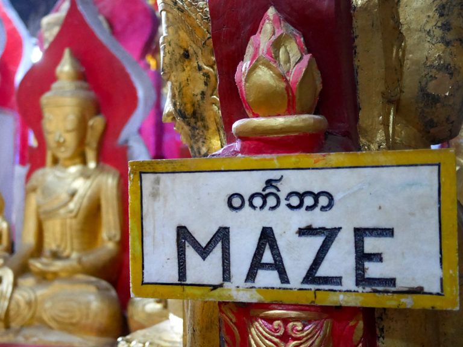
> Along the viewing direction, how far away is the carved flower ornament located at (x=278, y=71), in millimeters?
About 1018mm.
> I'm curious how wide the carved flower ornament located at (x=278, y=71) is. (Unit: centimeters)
Close to 10.0cm.
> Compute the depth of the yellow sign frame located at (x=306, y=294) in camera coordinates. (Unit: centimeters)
That's 100.0cm.
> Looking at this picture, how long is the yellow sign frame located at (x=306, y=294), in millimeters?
Maybe 384mm.
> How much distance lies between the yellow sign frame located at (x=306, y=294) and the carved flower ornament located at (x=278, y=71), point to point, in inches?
I get 10.7in.
